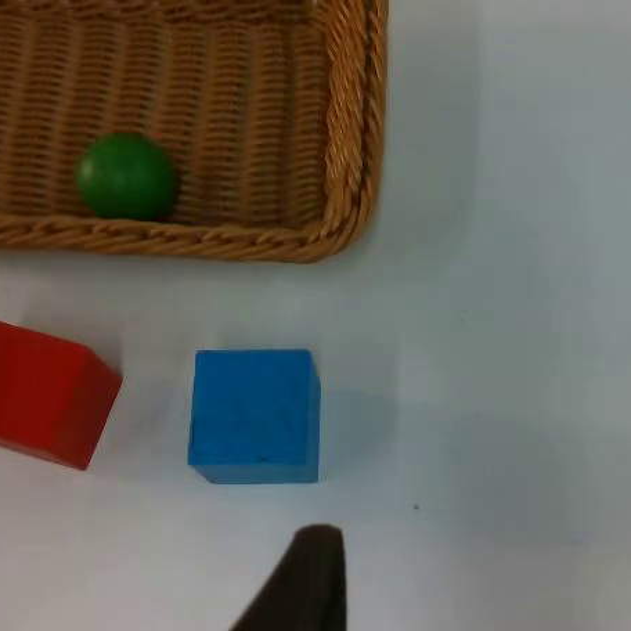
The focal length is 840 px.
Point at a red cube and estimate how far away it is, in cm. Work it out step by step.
Pixel: (33, 393)
Opposite edges: (11, 447), (55, 338)
Size in pixels = √((55 - 11)² + (447 - 338)²) = 118 px
Physical size ≈ 4.9 cm
Distance = focal length × physical size / size in pixels = 840 × 4.9 / 118 = 34.9 cm
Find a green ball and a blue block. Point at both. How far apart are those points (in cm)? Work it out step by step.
Green ball: pixel (126, 179), depth ≈ 38.9 cm
Blue block: pixel (255, 397), depth ≈ 35.2 cm
Gap across the image ≈ 11.8 cm
Depth gap = 38.9 - 35.2 = 3.7 cm
Distance = √(gap across the image² + depth gap²) = √(11.8² + 3.7²) = 12.4 cm
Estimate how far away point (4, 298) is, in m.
0.426
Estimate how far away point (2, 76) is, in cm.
45.3
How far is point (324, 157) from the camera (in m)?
0.434
